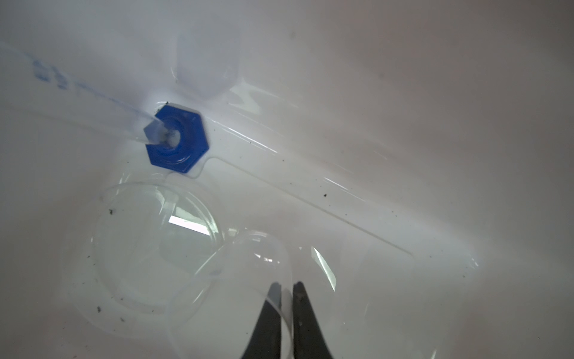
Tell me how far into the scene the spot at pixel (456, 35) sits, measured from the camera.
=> 0.155 m
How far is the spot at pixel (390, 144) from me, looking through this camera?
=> 0.152 m
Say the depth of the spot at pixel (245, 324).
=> 0.147 m
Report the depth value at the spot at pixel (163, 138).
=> 0.134 m
